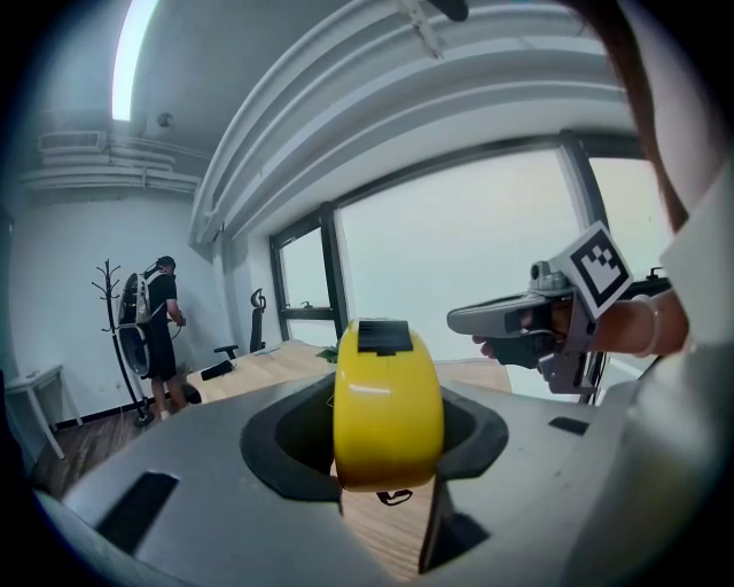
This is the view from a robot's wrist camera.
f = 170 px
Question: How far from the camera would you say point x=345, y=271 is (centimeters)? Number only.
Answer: 135.7

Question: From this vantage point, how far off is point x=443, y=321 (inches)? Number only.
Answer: 39.0

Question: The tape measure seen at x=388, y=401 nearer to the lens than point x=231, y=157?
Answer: yes

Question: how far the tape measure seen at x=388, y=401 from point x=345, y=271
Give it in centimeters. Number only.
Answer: 132.0

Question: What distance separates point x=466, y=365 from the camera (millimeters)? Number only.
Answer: 603

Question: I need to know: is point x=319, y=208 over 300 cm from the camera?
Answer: no

